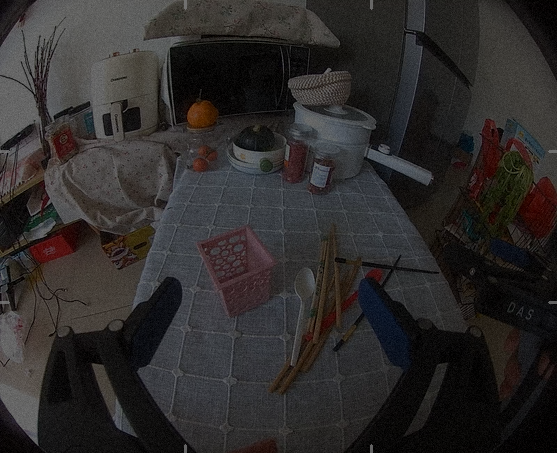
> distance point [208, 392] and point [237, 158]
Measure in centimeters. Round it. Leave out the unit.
52
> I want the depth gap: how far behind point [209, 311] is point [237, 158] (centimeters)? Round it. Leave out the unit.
26
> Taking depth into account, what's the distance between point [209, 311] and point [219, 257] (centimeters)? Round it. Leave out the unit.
9
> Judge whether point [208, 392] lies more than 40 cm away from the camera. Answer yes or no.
no
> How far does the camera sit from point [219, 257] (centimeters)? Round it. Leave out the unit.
29
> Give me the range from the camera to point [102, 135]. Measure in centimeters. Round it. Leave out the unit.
49
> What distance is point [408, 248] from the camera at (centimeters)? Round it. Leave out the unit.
40
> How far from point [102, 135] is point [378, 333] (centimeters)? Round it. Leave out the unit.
77
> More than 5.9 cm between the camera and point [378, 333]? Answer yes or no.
yes
